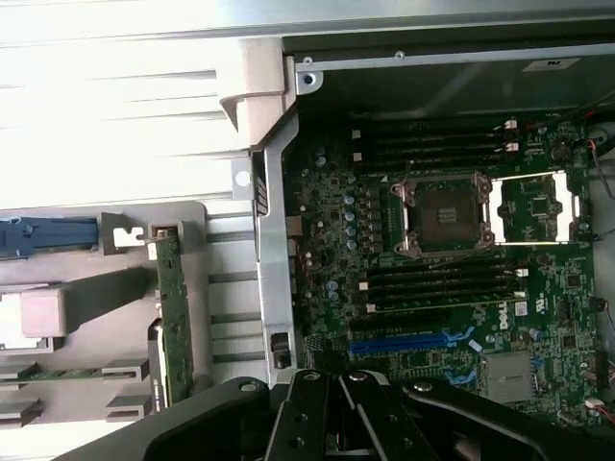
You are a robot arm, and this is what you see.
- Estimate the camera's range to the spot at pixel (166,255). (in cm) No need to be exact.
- Approximately 30 cm.
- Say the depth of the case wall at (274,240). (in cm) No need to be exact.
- About 21 cm from the camera.
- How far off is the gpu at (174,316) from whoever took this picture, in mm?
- 308 mm, roughly.
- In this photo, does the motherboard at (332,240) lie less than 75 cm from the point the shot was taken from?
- Yes.
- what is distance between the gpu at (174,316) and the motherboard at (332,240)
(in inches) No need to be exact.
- It's about 6 in.
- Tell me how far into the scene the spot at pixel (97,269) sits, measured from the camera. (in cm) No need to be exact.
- 36 cm, roughly.
